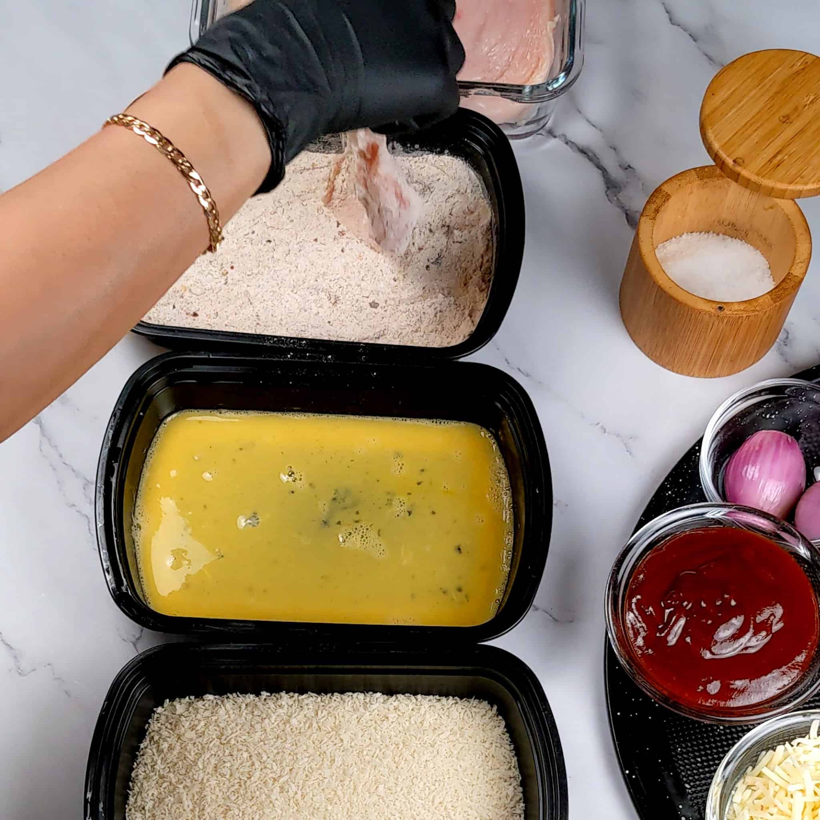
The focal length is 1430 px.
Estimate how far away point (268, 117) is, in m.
0.572
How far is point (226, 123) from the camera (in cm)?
55.7
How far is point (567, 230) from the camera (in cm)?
77.0
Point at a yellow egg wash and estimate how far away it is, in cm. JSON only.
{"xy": [323, 519], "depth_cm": 70.6}
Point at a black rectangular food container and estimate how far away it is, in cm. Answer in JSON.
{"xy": [322, 396], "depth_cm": 71.7}
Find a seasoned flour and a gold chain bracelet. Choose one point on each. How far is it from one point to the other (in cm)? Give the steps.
Seasoned flour: pixel (344, 263), depth ≈ 74.3 cm
Gold chain bracelet: pixel (179, 166), depth ≈ 53.5 cm
Offset across the image ≈ 5.4 cm
Depth offset = 74.3 − 53.5 = 20.8 cm
Distance = √(offset across the image² + depth offset²) = √(5.4² + 20.8²) = 21.5 cm
